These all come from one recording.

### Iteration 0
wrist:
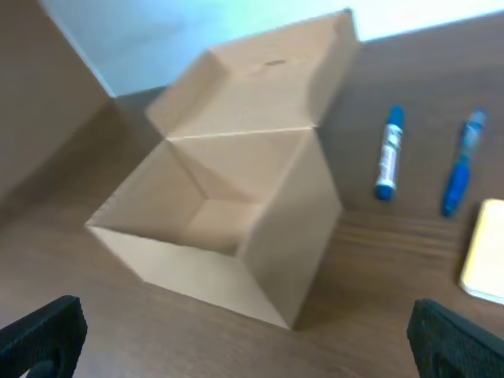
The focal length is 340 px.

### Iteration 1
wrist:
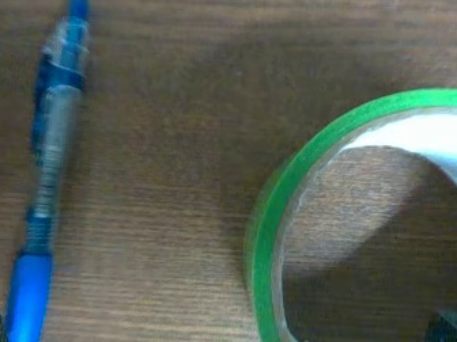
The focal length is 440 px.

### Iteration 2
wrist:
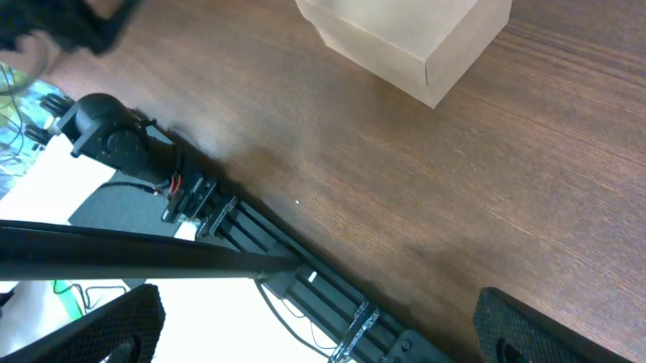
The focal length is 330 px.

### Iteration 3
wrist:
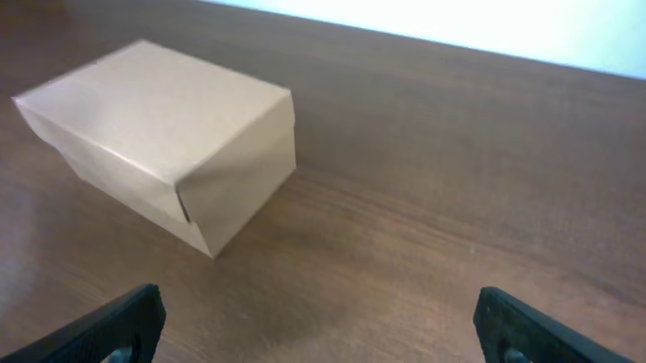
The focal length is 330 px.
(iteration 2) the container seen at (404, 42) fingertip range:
28.5 centimeters
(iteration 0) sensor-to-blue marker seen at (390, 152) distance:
34.8 centimeters
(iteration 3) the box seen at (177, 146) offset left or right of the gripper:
Left: 10.4 centimeters
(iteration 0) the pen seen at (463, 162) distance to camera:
30.4 centimeters
